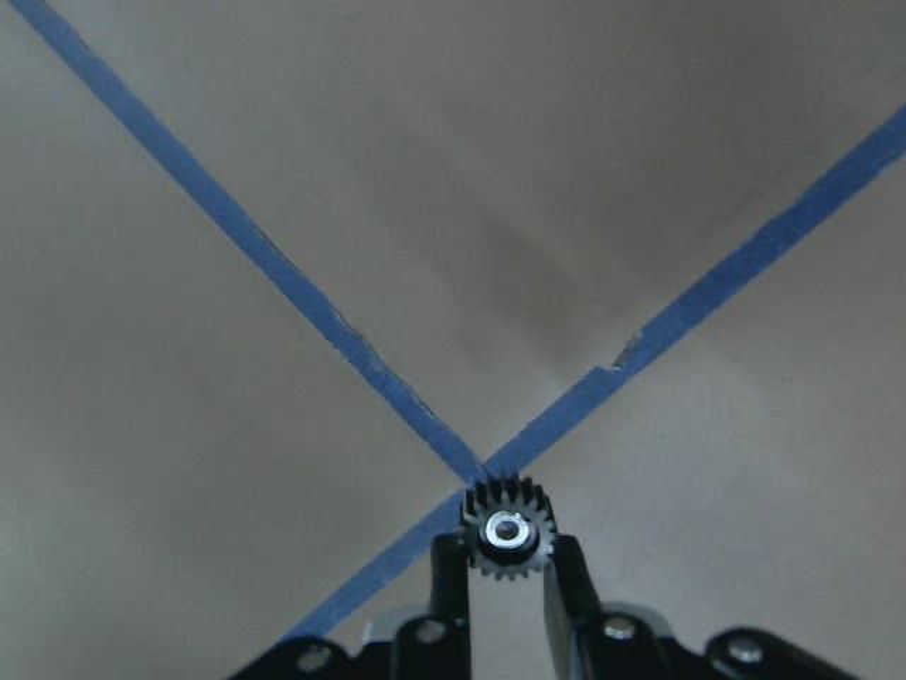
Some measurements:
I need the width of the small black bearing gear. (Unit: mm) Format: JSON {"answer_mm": 22}
